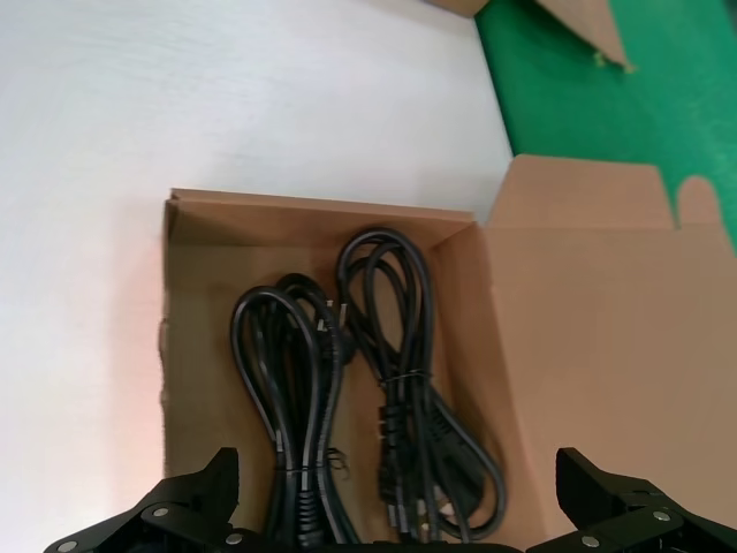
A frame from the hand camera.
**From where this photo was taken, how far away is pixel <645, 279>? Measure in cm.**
That's 31.5 cm.

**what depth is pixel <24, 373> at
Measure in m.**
It's 0.197 m away.

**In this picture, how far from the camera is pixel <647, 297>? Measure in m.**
About 0.311 m from the camera.

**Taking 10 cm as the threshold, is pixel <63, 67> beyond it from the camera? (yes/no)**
yes

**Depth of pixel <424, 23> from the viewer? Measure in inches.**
I'd estimate 15.9 in.

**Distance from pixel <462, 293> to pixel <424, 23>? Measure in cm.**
Close to 26.6 cm.

